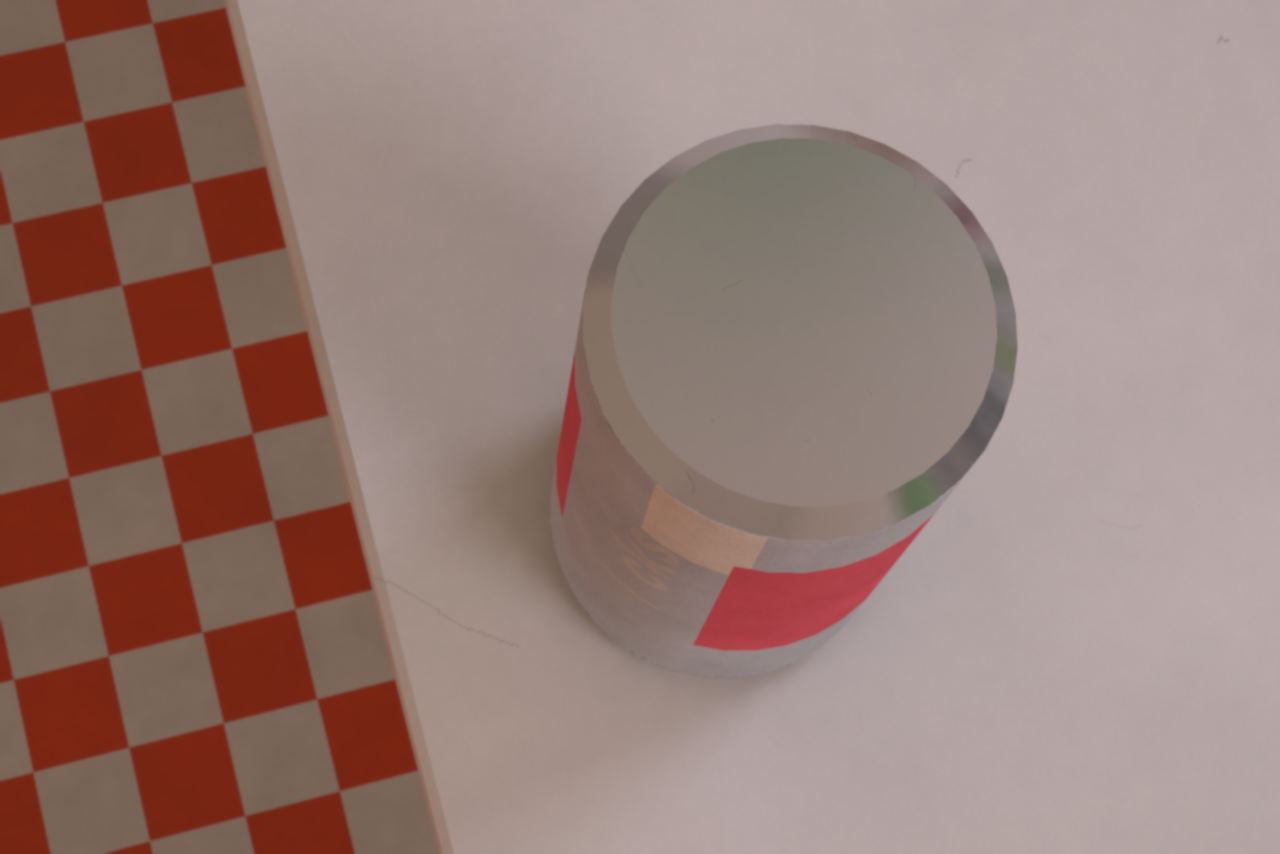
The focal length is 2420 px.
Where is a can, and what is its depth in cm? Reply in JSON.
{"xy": [772, 393], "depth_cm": 35.7}
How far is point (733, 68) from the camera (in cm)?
50.5
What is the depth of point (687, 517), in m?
0.36
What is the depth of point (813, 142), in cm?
36.9
